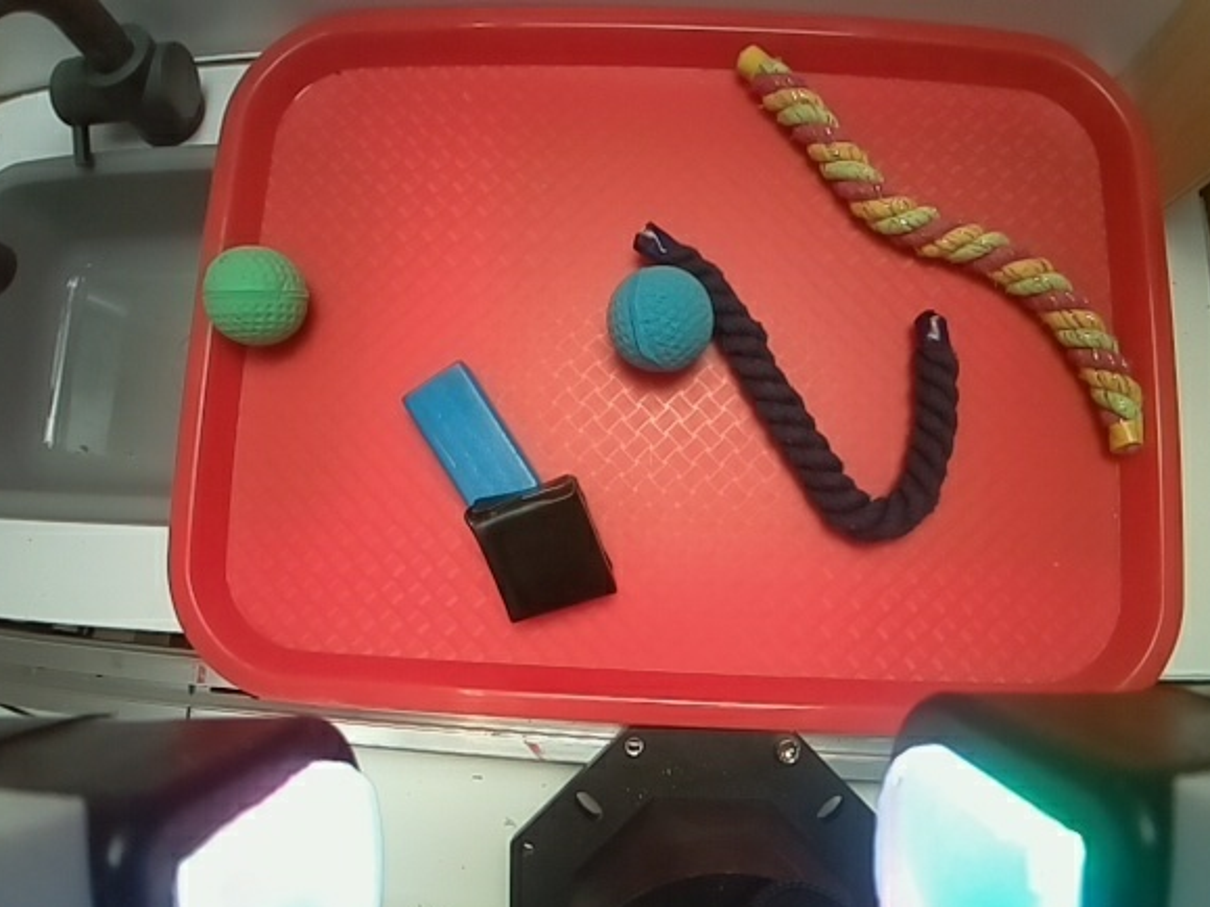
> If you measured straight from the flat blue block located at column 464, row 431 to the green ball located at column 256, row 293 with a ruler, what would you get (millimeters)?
103 mm.
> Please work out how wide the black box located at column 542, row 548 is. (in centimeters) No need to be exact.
4 cm.
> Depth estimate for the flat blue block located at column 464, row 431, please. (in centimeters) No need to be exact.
28 cm.
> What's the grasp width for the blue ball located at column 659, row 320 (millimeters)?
40 mm.
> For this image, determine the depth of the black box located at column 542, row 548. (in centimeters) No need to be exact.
26 cm.
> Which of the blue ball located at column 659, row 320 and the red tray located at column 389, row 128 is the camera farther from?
The red tray.
